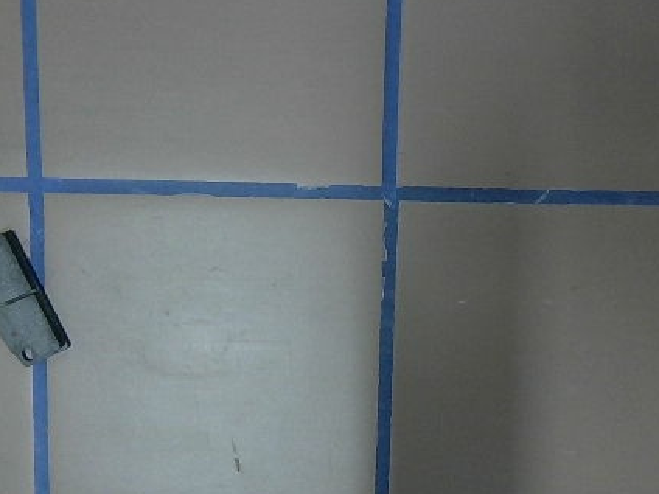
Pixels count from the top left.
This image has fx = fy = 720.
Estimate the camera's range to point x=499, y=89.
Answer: 48.0 centimetres
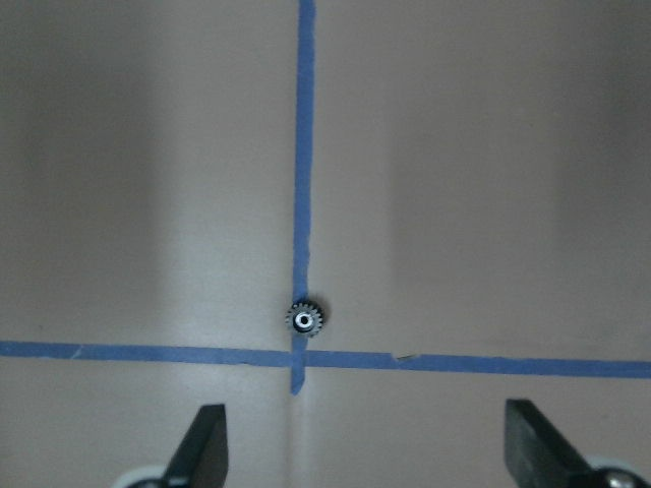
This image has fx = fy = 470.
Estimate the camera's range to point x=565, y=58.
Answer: 25.4 centimetres
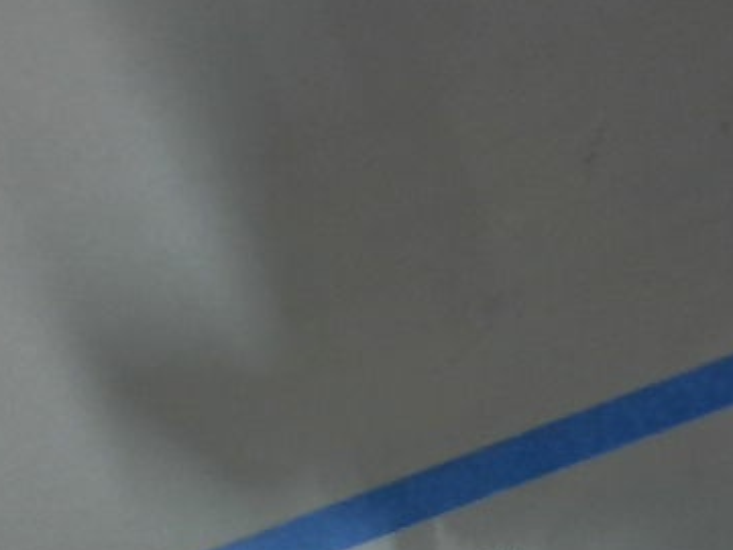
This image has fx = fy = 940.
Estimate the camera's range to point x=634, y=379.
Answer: 17.4 centimetres
